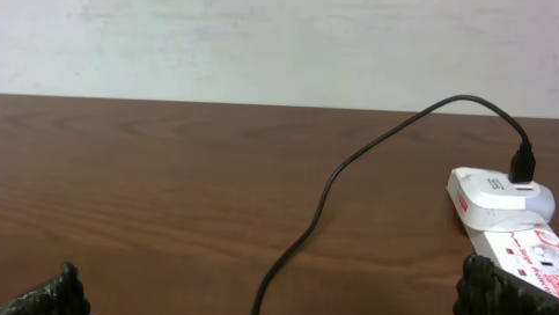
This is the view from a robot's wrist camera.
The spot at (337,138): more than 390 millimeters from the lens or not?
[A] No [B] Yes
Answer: [B] Yes
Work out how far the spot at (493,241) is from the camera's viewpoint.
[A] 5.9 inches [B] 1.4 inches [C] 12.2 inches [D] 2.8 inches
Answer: [C] 12.2 inches
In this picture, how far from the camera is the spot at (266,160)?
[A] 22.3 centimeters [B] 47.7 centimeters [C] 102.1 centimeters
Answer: [B] 47.7 centimeters
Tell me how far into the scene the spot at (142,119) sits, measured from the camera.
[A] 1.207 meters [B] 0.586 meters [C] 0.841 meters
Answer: [B] 0.586 meters
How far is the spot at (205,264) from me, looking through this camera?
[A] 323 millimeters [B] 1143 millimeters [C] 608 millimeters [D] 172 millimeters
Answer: [A] 323 millimeters
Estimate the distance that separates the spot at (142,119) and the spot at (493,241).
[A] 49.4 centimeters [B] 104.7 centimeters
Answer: [A] 49.4 centimeters
